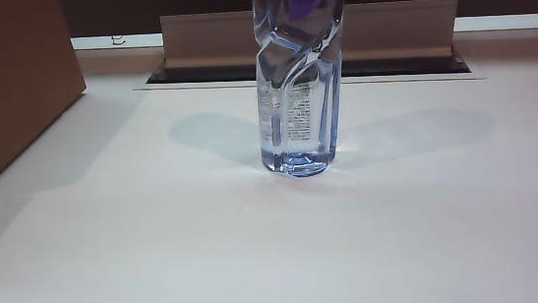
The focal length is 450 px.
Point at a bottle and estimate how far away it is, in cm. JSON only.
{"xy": [298, 72], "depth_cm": 31.2}
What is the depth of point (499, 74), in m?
0.48
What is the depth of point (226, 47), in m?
0.58
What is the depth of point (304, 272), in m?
0.28
